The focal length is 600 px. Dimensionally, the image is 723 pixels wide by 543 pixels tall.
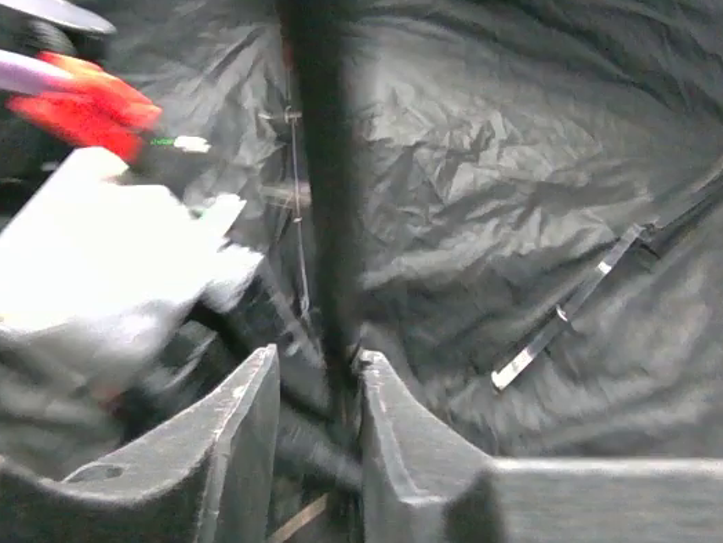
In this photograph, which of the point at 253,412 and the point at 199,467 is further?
the point at 253,412

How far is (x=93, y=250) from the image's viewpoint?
12.7 centimetres

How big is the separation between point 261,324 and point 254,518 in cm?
9.8

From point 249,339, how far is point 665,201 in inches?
13.91

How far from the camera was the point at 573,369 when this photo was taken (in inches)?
15.00

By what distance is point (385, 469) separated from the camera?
0.08 meters

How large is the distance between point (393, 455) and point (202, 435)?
30 millimetres

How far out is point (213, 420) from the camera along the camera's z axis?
0.315 ft

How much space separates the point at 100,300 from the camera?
12.7cm

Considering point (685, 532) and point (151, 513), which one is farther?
point (151, 513)

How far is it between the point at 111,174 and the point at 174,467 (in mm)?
79

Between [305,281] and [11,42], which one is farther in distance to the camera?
[305,281]

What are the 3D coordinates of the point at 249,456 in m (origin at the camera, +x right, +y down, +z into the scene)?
(-0.020, 0.032, 0.104)

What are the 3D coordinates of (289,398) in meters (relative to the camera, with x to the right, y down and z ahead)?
(-0.027, 0.047, 0.218)

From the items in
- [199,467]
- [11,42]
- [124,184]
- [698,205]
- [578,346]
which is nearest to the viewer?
[199,467]

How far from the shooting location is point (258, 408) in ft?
0.37

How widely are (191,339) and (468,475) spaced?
0.12m

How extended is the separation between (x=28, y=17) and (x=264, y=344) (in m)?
0.12

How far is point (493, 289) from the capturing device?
1.304 ft

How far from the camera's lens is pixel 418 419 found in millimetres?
99

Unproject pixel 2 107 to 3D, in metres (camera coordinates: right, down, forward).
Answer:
(-0.115, -0.053, 0.188)

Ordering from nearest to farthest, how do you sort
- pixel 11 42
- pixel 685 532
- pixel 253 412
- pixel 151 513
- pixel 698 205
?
pixel 685 532 < pixel 151 513 < pixel 253 412 < pixel 11 42 < pixel 698 205

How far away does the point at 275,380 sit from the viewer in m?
0.14
